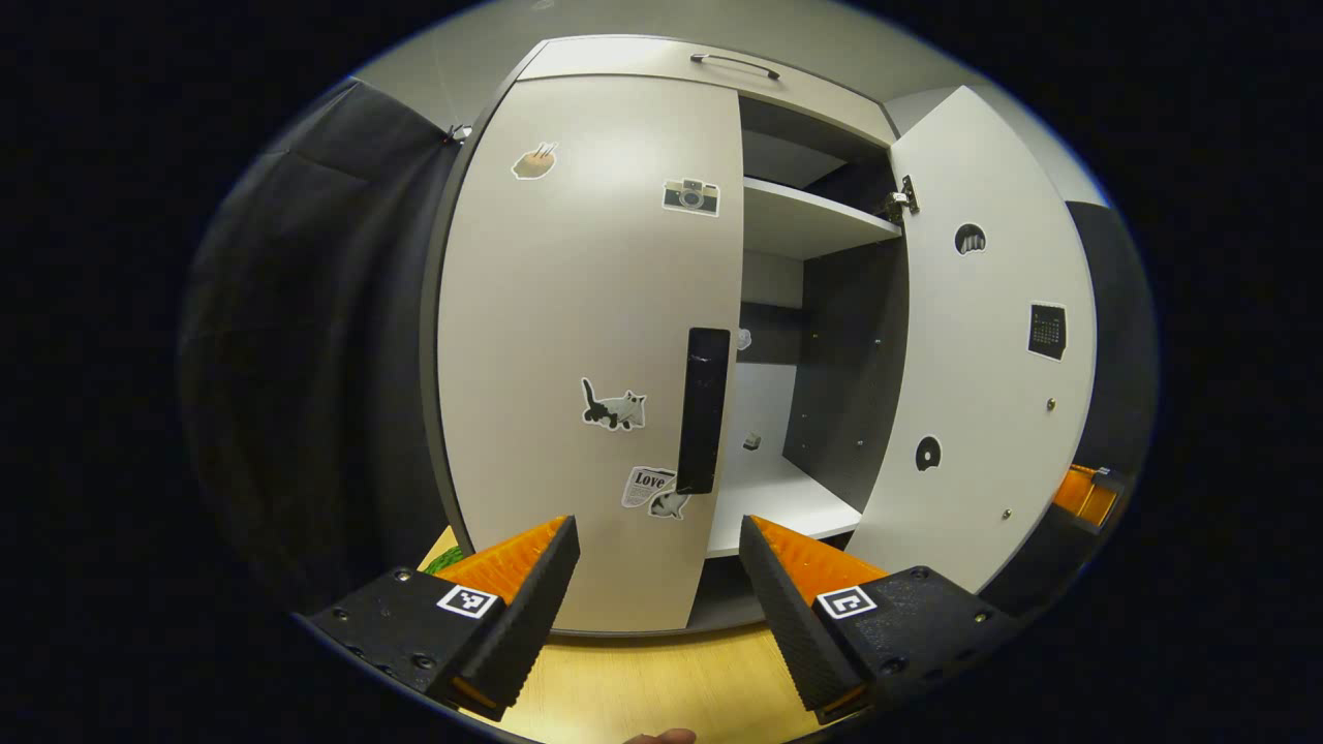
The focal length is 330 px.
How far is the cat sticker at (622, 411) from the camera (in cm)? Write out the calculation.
Physical size ≈ 4.8 cm
Edges: (585, 401), (644, 417)
Apparent size = sqrt((644 - 585)^2 + (417 - 401)^2) = 61 px
Distance from the camera = focal length * physical size / apparent size = 330 * 4.8 / 61 = 26.0 cm
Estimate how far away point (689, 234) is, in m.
0.23
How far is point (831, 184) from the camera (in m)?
0.39
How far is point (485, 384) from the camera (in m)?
0.23
